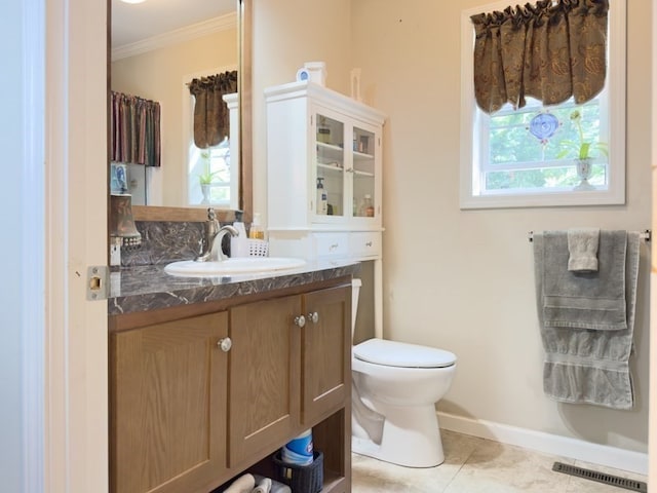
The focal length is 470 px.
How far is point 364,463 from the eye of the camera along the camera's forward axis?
7.00 ft

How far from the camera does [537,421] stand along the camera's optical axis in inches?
89.3

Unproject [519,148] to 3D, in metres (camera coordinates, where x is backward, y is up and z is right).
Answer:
(-2.35, 0.49, 0.95)

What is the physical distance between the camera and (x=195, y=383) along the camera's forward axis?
1.04 meters

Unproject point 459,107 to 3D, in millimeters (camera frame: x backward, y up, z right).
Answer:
(-2418, 713, 671)

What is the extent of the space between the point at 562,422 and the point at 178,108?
2185 mm

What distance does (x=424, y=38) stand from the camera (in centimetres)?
251

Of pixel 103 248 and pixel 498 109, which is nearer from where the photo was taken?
pixel 103 248

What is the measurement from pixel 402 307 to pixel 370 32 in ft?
5.15

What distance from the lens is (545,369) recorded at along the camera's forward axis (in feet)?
7.09

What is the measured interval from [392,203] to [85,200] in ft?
6.78

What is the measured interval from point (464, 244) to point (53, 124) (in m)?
2.07

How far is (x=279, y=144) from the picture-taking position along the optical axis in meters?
2.11

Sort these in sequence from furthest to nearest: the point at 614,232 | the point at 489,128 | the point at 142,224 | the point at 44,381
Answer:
1. the point at 489,128
2. the point at 614,232
3. the point at 142,224
4. the point at 44,381

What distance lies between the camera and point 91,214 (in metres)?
0.72

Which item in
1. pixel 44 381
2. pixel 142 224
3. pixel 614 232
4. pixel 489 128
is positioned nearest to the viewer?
pixel 44 381

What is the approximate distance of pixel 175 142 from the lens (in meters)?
1.78

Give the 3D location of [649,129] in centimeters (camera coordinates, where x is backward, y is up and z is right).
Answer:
(-200, 49, 136)

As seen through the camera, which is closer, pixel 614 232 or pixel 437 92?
pixel 614 232

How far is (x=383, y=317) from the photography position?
8.74 feet

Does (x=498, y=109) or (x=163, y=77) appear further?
(x=498, y=109)

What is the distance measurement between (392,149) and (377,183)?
0.22m

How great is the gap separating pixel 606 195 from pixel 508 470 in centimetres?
128
